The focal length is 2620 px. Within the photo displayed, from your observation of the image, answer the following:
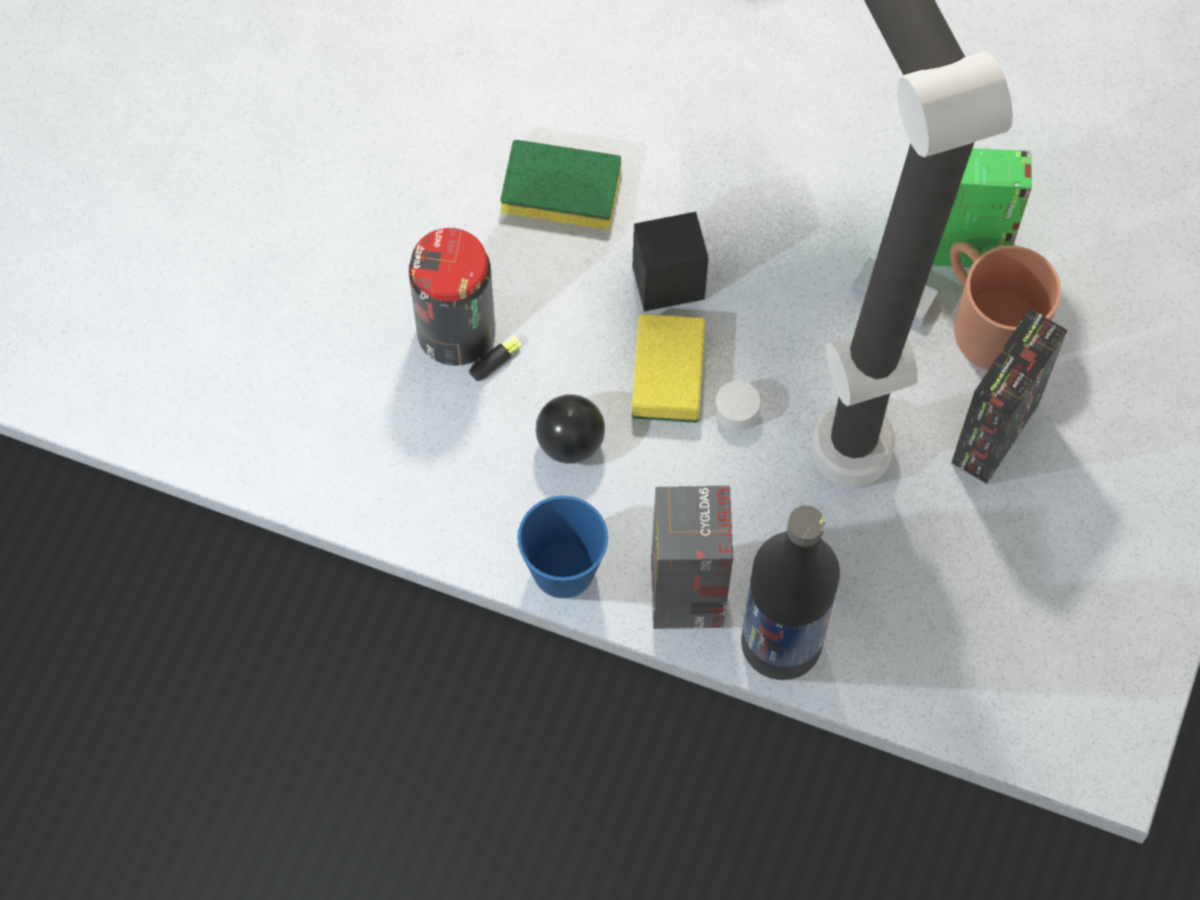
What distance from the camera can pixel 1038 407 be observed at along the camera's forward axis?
2.529 m

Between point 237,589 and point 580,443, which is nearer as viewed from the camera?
point 580,443

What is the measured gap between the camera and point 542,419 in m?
2.462

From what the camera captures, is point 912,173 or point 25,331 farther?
point 25,331

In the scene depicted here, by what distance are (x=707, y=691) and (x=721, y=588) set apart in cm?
73.4

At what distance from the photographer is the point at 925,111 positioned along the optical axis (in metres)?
1.832

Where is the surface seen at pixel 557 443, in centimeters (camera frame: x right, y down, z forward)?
(-4.0, -0.6, 245.3)

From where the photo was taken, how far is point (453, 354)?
2.513 m

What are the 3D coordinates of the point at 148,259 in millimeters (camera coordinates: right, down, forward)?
(-447, -188, 2588)

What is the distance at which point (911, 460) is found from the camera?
8.222ft

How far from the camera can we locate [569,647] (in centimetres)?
307.7

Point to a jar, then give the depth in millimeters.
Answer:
(452,296), 2406 millimeters

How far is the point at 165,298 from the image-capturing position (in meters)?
2.571

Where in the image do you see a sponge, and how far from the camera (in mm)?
[561, 184], 2592 mm

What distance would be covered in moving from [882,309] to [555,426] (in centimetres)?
40.8

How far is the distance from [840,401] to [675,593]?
0.234m

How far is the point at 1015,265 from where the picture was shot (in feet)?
8.271

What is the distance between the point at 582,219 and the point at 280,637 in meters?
0.756
